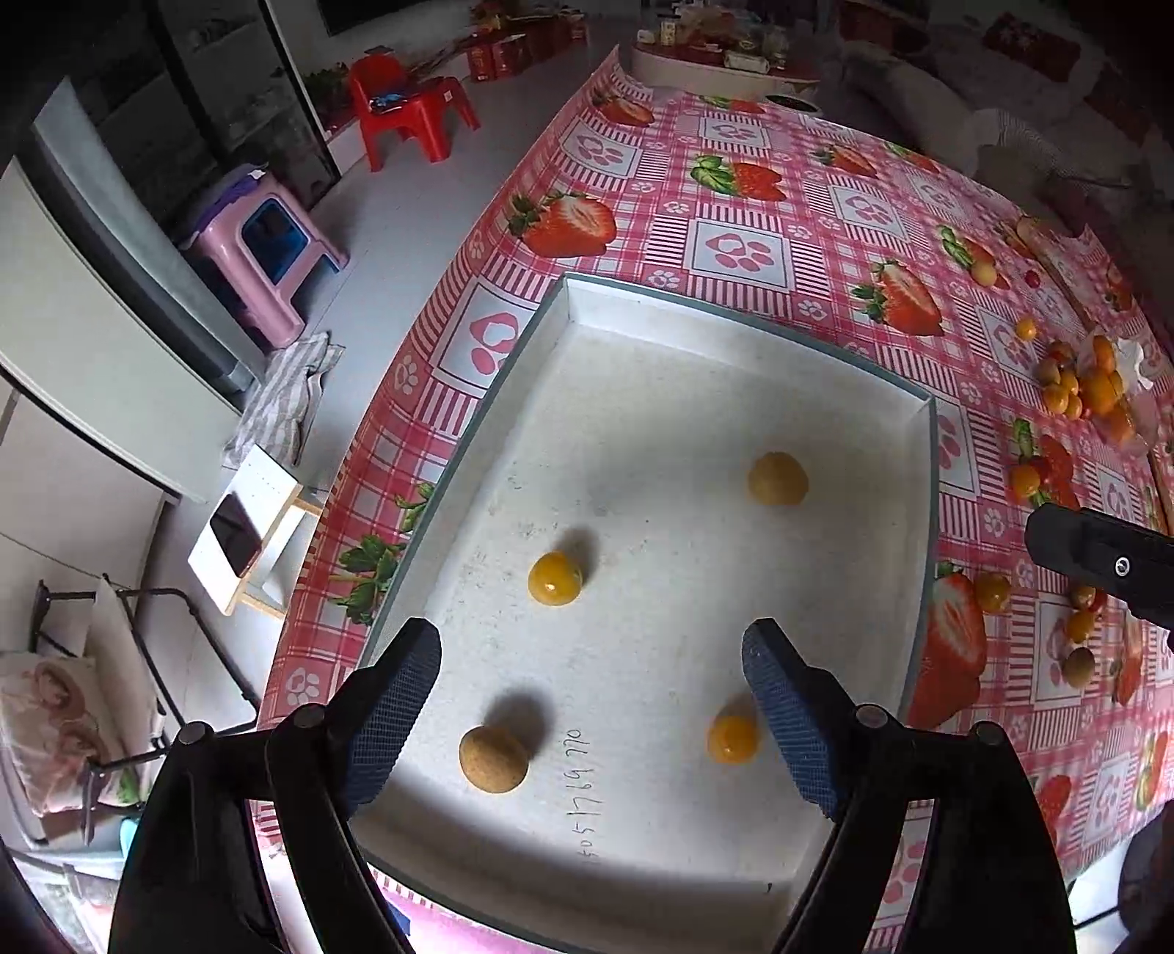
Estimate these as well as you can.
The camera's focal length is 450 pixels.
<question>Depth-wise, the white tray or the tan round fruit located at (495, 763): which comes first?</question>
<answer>tan round fruit</answer>
